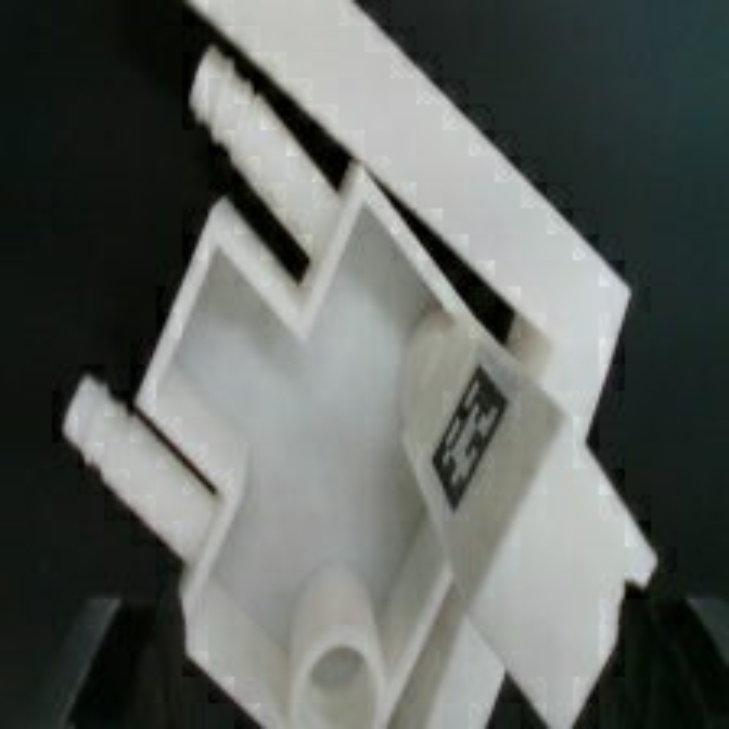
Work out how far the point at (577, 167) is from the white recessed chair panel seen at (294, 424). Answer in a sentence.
I'd say 0.12m.
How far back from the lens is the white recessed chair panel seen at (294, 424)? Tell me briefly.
Looks like 0.18m.
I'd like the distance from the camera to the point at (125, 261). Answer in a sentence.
It's roughly 0.17m from the lens.
